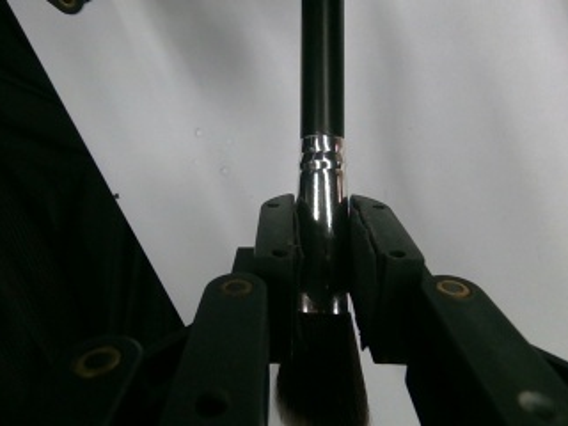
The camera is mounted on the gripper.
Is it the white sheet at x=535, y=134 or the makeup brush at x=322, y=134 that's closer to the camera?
Between the white sheet at x=535, y=134 and the makeup brush at x=322, y=134, the lens is nearest to the makeup brush.
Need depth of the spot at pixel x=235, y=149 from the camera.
From where the picture was taken, the spot at pixel x=235, y=149 is about 190 millimetres away.
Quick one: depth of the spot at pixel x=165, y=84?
From the lens, the spot at pixel x=165, y=84 is about 188 millimetres away.
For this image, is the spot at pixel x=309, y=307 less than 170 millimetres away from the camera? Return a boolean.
True
